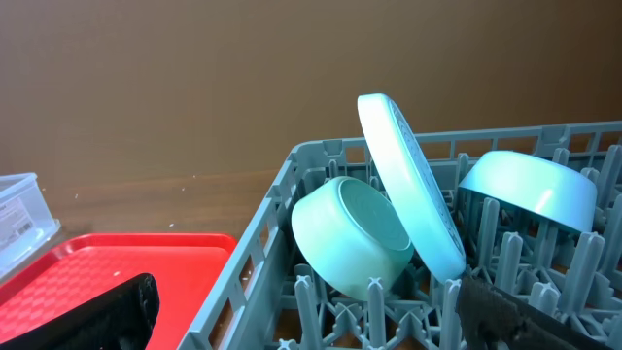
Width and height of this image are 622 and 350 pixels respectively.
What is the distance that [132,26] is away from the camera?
1.815ft

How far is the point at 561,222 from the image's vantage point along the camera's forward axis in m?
0.259

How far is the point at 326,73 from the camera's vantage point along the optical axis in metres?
0.557

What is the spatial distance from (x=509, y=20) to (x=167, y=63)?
23.06 inches

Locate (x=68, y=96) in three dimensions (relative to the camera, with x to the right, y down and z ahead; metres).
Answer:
(-0.478, -0.154, 0.622)

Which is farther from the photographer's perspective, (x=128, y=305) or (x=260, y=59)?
(x=260, y=59)

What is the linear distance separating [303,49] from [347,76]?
0.293 feet

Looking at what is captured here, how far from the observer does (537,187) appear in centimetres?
27.1

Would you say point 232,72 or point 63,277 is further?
point 232,72

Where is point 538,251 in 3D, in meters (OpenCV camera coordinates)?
(0.224, 0.075, 0.302)

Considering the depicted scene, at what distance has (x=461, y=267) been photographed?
0.222 m

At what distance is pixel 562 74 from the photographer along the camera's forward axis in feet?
1.721

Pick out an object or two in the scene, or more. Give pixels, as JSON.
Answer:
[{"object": "rack", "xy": [260, 235]}]

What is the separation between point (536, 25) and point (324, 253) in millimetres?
524

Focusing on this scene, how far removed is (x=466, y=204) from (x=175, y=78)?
0.531 metres

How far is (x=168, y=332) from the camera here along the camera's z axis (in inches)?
12.41

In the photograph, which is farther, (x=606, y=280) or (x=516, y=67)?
(x=516, y=67)

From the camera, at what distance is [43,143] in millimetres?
676
